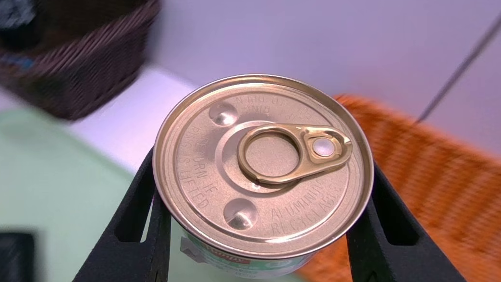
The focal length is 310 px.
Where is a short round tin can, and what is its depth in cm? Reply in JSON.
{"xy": [263, 161], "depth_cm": 9.4}
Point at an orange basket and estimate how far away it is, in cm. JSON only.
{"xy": [464, 192], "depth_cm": 28.9}
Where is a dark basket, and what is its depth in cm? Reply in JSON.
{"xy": [71, 73], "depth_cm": 28.6}
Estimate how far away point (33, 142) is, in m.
0.328
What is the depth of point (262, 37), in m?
0.330
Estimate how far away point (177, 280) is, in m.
0.254
